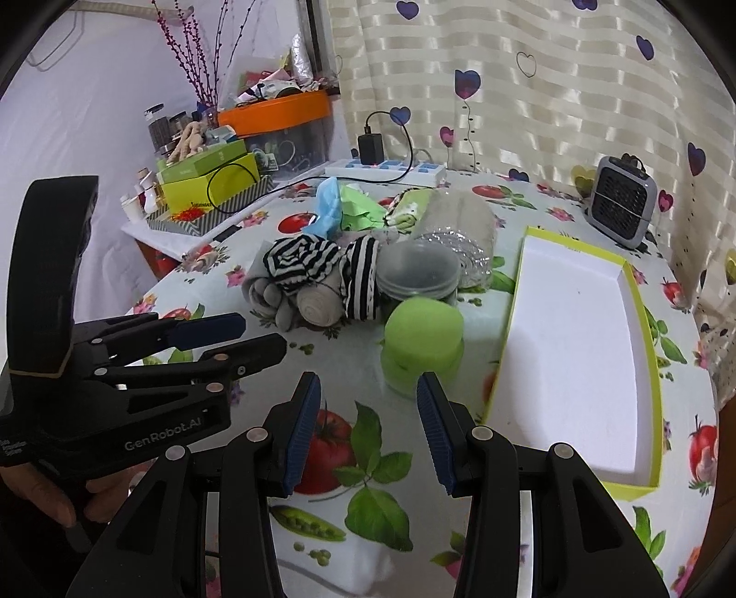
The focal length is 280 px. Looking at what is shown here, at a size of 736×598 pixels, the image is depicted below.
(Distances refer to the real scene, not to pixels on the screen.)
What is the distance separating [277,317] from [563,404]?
22.1 centimetres

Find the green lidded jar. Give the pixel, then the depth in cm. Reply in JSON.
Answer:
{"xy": [421, 347], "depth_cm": 13.7}

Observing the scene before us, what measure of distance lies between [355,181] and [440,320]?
0.40 m

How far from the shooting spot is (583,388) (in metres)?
0.15

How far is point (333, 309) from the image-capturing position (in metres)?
0.20

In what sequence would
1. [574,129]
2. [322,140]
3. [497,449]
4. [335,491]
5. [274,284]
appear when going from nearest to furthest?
1. [497,449]
2. [335,491]
3. [274,284]
4. [574,129]
5. [322,140]

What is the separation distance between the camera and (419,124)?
0.44 m

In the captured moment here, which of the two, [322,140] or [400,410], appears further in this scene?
[322,140]

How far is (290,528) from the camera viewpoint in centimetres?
11.8

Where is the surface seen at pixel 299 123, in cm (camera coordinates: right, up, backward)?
(-13.2, 36.5, -45.9)

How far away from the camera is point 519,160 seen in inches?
15.53

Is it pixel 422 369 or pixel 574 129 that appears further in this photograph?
pixel 574 129

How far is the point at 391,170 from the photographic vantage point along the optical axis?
42.8cm

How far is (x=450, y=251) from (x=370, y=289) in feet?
0.21

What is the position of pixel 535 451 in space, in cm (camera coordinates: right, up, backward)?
(5.4, -4.5, -7.0)

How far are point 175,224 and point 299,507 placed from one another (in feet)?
1.69

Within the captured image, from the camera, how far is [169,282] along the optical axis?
0.31 meters

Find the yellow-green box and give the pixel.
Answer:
[641,317]

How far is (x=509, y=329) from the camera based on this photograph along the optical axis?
0.19 metres
